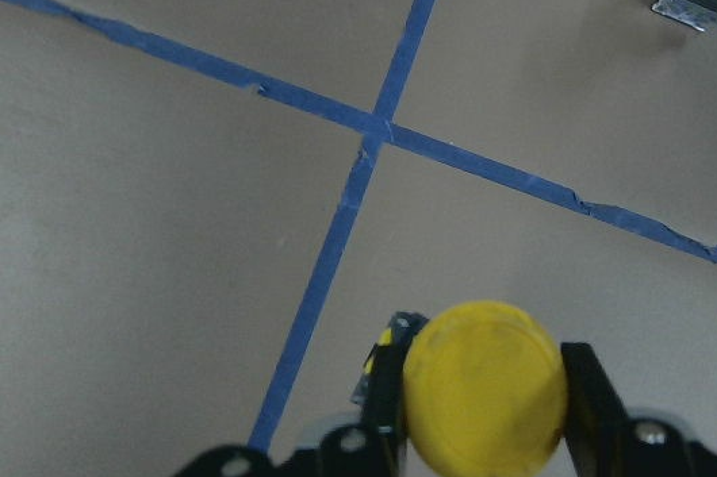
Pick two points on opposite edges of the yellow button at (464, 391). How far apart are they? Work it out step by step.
Actual size: about 3.5 cm
Endpoints: (405, 391), (566, 391)
Size in the image = 566 - 405 = 161 px
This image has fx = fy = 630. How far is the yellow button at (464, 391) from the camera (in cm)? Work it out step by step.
Distance = focal length * actual size / size in the image = 630 * 3.5 / 161 = 13.7 cm
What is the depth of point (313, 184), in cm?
29.8
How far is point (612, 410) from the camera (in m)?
0.123
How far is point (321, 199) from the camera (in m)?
0.298
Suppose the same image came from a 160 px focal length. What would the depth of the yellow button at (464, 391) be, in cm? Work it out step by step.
Distance = focal length * actual size / size in the image = 160 * 3.5 / 161 = 3.5 cm
